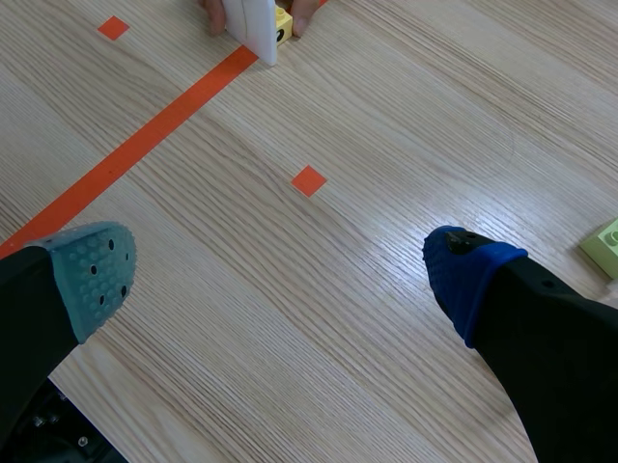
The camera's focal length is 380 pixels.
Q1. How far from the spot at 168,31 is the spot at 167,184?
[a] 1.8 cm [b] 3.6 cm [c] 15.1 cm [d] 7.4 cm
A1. c

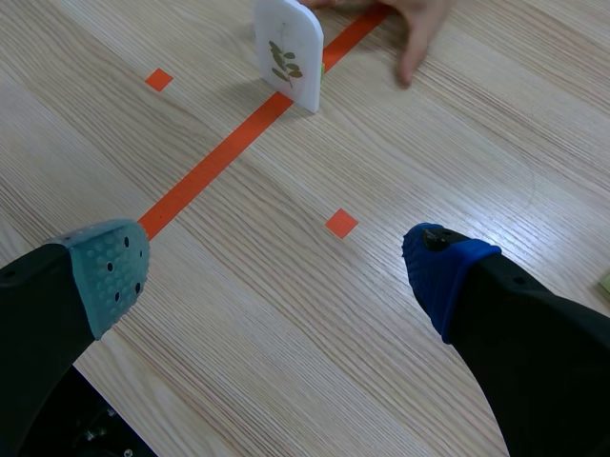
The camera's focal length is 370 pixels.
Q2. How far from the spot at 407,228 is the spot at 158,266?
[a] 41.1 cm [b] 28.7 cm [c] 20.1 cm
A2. c

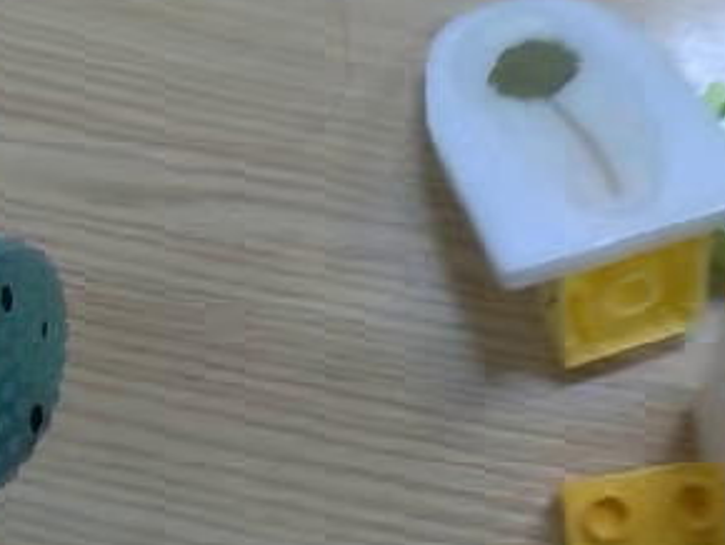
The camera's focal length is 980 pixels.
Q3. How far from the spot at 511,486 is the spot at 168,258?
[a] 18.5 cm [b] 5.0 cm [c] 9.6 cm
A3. c

